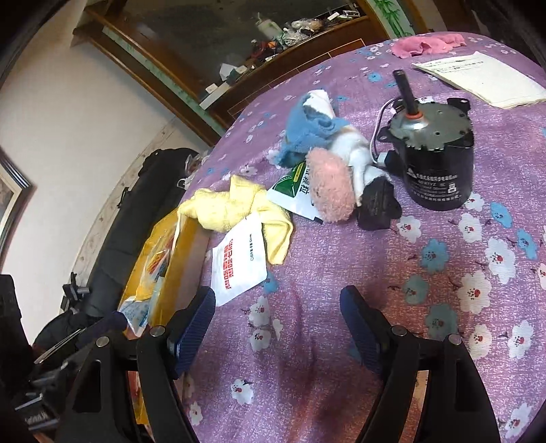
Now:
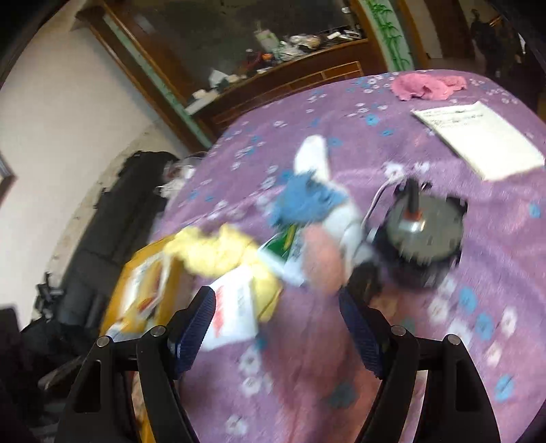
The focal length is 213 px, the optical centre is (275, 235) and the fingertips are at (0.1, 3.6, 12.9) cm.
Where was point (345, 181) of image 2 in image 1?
[352, 122]
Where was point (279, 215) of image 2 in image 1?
[285, 151]
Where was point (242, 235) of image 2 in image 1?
[252, 183]
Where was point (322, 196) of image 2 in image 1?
[323, 121]
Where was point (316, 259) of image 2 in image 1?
[323, 177]
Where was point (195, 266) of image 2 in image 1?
[207, 220]
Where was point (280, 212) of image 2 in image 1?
[286, 148]
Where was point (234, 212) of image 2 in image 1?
[245, 169]
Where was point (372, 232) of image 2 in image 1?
[382, 155]
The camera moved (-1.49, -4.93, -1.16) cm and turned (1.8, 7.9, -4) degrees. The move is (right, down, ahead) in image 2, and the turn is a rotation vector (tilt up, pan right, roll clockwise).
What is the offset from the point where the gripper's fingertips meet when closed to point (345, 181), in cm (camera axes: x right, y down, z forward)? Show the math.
Same point in image 1: (352, 122)
Lens distortion: too large to triangulate
Depth ≈ 22.1 cm
Right of the camera ≈ 7.7 cm
Down from the camera ≈ -6.0 cm
Offset = (right, down, depth) - fingertips = (7.7, -6.0, 22.1) - (0.1, 3.6, 12.9) = (7.6, -9.6, 9.2) cm
Between the fingers? no
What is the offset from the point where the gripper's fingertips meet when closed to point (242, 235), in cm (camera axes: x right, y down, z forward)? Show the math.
Same point in image 1: (252, 183)
Lens distortion: small
Corrected for the turn = (252, 183) rotated by (-1.8, -7.9, 4) degrees = (226, 186)
Disparity in y = 186 - 235 = -49 px
Pixels from centre = 186 - 235 = -49 px
Depth = (focal length · move down - pixels from centre · move ahead) / disparity = (213 · (-4.93) - (-49) · (-1.16)) / (-49) = (-1050.09 - 56.84) / (-49) = -1106.93 / (-49) = 22.6 cm
Right of the camera = (x - centre x) · depth / focal length = (242 - 275) · 22.6 / 213 = -3.5 cm
Down from the camera = (y - centre y) · depth / focal length = (235 - 235) · 22.6 / 213 = 0.0 cm
Offset = (right, down, depth) - fingertips = (-3.5, 0.0, 22.6) - (0.1, 3.6, 12.9) = (-3.6, -3.6, 9.7) cm
Between the fingers? no
